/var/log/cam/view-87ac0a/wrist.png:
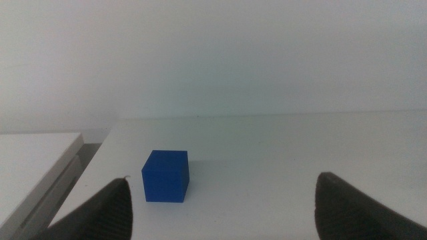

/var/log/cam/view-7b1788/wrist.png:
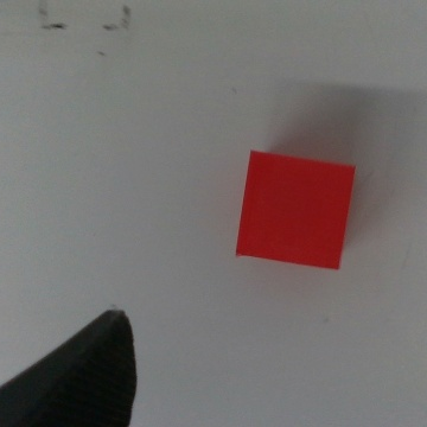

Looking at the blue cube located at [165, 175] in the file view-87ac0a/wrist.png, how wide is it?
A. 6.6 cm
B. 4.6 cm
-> A
